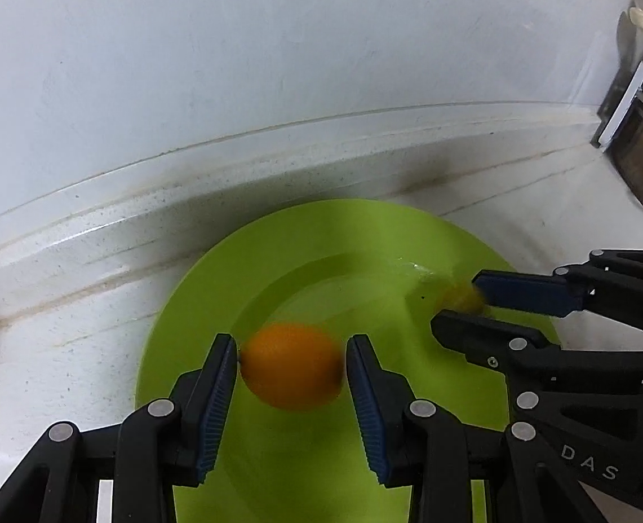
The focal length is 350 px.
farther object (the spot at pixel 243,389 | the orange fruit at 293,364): spot at pixel 243,389
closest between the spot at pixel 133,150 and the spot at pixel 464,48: spot at pixel 133,150
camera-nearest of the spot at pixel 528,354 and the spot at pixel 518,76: spot at pixel 528,354
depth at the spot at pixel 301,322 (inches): 6.7
